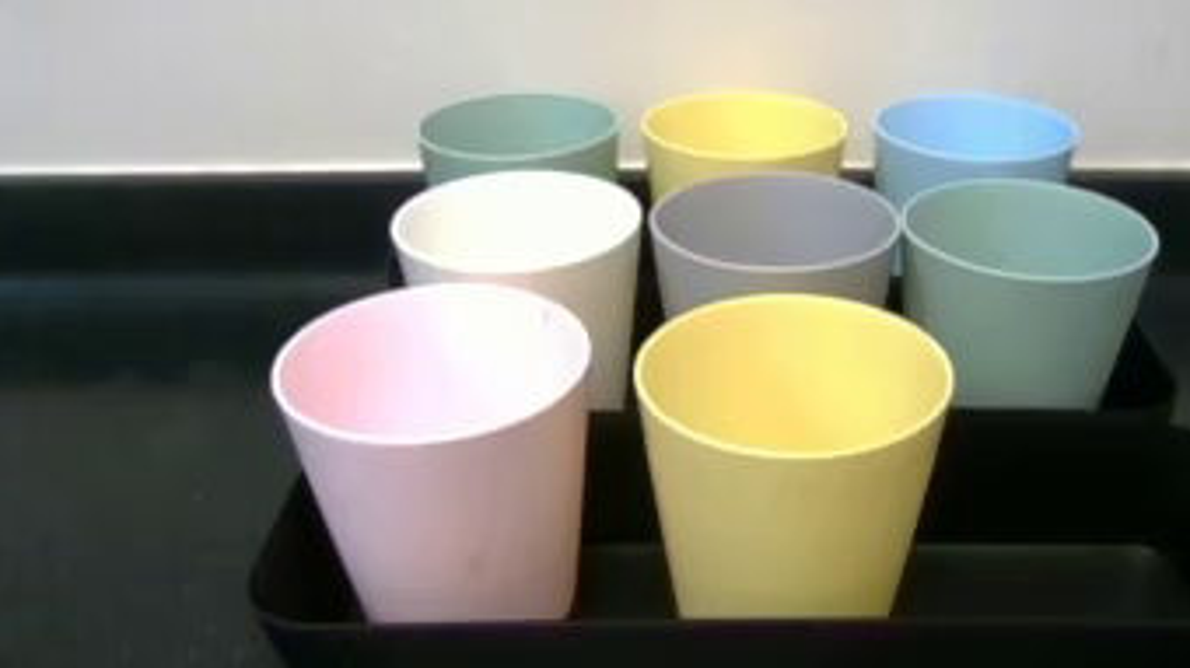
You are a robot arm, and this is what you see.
1. Which of the pink cup at (435, 375) or the yellow cup at (792, 382) would a right-to-left scan of the image pass over second?
(A) the yellow cup
(B) the pink cup
B
2. After a horizontal flip of the image, would the pink cup at (435, 375) sit on the left side of the yellow cup at (792, 382)?
(A) no
(B) yes
A
3. If you push the black tray at (1111, 575) toward the centre of the photo, on which side of it are you, right or left?
(A) right
(B) left
A
